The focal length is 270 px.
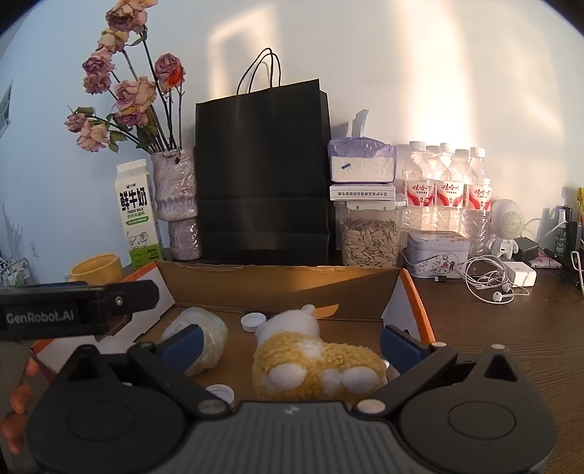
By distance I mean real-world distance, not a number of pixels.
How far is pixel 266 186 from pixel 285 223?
7.4cm

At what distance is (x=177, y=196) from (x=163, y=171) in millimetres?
61

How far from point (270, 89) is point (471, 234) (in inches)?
18.45

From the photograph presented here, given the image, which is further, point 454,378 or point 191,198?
point 191,198

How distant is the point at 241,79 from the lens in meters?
0.492

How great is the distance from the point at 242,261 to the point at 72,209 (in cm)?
85.0

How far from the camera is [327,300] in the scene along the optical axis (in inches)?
12.45

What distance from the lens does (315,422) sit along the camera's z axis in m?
0.050

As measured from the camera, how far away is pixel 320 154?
0.405m

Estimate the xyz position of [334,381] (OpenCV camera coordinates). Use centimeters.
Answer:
(2.9, 8.2, 17.4)

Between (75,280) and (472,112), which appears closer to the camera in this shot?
(75,280)

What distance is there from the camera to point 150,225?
1.676 ft

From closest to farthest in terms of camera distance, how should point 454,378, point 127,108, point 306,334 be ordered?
point 454,378 < point 306,334 < point 127,108

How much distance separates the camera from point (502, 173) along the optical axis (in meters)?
0.422

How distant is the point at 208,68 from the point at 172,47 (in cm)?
16.1

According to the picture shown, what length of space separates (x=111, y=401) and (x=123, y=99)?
521 millimetres

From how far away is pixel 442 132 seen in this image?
1.424 ft

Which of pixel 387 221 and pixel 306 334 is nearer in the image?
pixel 306 334

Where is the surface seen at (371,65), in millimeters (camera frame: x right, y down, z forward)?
(156, -395, 420)

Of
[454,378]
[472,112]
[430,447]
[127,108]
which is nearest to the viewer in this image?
[430,447]

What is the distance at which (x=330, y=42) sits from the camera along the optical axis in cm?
41.9

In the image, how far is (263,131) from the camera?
0.429 meters

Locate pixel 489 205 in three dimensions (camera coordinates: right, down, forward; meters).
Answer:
(0.384, -0.113, 0.419)
